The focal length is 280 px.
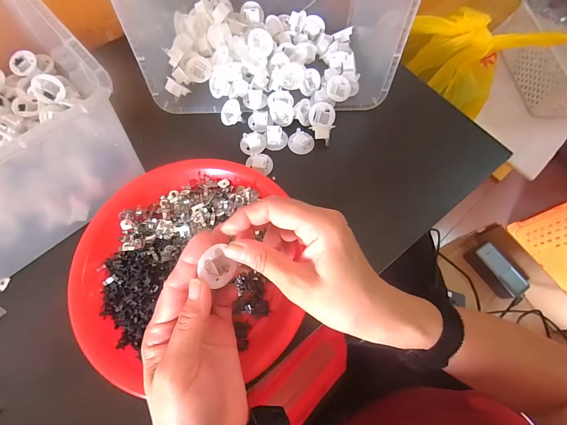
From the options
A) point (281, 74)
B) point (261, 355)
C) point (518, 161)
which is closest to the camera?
point (261, 355)

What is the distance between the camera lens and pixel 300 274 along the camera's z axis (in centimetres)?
18.7

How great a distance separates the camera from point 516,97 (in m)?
0.727

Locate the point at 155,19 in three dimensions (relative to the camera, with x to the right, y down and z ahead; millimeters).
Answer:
(-184, -278, 401)

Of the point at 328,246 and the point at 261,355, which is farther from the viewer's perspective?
the point at 261,355

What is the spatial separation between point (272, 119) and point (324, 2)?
0.211m

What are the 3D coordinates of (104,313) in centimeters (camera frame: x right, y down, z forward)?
(-17.2, 9.7, 26.9)

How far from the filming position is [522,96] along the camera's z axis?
2.337 feet

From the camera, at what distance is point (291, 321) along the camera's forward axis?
26.5 cm

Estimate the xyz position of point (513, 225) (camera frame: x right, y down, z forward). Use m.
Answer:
(0.918, 0.052, 1.117)

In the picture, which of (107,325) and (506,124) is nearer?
(107,325)

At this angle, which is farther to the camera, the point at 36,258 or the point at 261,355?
the point at 36,258

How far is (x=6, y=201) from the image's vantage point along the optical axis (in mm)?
298

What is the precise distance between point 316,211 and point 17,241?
33.0cm

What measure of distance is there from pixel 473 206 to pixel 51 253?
132.0 cm

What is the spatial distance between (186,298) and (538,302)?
2.672ft

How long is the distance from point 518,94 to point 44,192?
3.291ft

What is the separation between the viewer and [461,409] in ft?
0.956

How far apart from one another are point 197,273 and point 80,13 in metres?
0.445

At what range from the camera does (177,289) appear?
19.7 centimetres

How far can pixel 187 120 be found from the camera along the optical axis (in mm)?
400

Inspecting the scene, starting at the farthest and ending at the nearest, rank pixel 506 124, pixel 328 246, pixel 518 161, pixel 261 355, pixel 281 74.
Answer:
pixel 506 124, pixel 518 161, pixel 281 74, pixel 261 355, pixel 328 246

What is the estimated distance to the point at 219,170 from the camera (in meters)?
0.324
